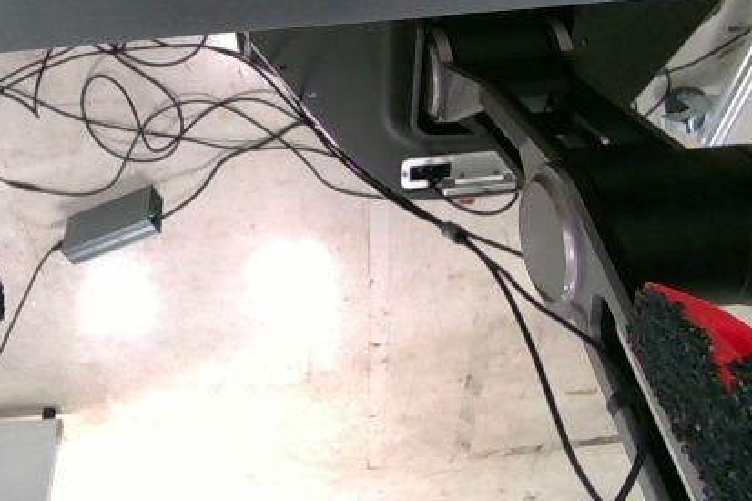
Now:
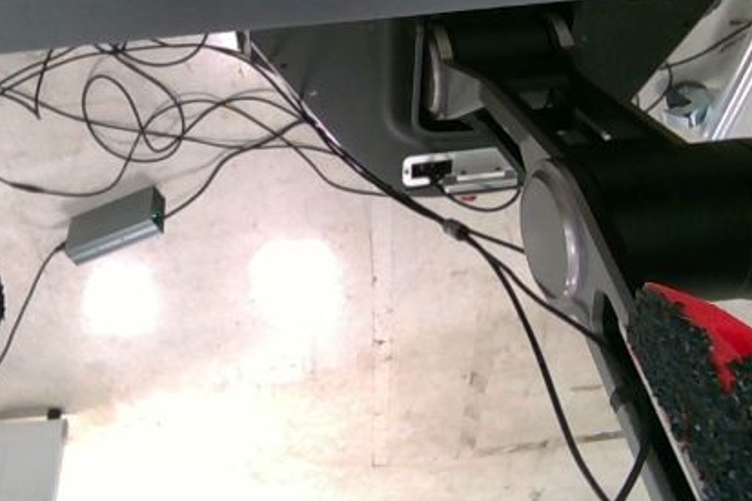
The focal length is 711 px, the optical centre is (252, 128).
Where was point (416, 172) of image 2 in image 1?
[414, 174]
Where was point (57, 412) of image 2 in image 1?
[52, 411]
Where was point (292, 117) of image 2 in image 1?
[291, 118]
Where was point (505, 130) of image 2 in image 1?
[504, 133]
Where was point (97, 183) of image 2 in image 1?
[95, 182]
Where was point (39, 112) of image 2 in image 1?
[37, 110]
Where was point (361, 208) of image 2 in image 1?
[359, 210]
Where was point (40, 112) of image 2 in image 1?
[39, 110]
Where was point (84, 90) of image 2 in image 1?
[83, 89]
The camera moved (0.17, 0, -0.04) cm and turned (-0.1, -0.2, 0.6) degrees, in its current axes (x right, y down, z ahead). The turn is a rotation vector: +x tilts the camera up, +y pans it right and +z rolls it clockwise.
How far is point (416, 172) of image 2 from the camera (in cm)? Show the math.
Same point in image 1: (414, 174)
Lens distortion: small
Without the rotation = (414, 174) rotated by (0.1, 0.2, -0.6) degrees = (417, 171)
Shift in x = 417 - 416 = 1 px, too small to triangulate
Depth ≈ 102.1 cm
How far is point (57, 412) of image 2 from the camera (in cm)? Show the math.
Same point in image 1: (52, 411)
Lens distortion: small
Without the rotation = (52, 411) rotated by (0.1, 0.2, -0.6) degrees = (58, 411)
Shift in x = 58 - 57 = 1 px, too small to triangulate
Depth ≈ 194.3 cm
